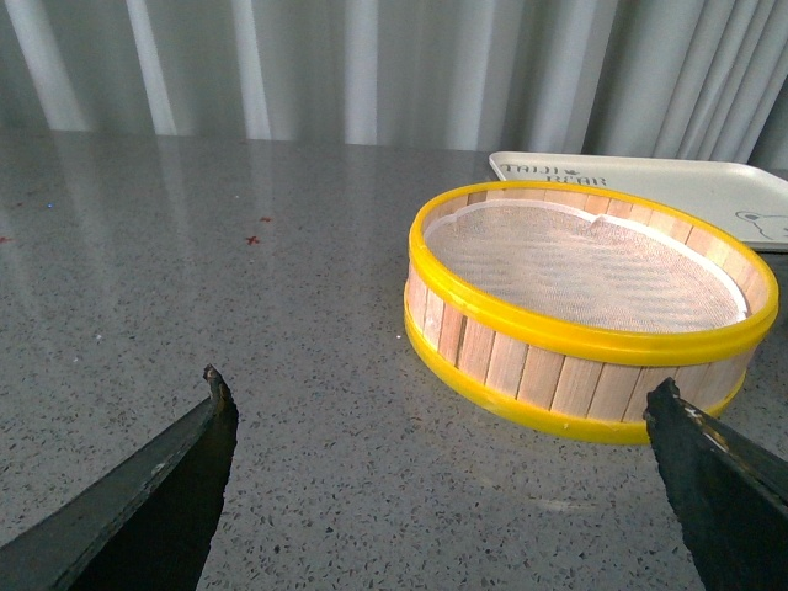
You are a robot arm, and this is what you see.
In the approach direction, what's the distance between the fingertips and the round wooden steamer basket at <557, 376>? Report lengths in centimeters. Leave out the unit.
11.4
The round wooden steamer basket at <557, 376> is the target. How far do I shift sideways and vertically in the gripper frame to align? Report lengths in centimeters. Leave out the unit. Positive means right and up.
(7.2, -8.3)
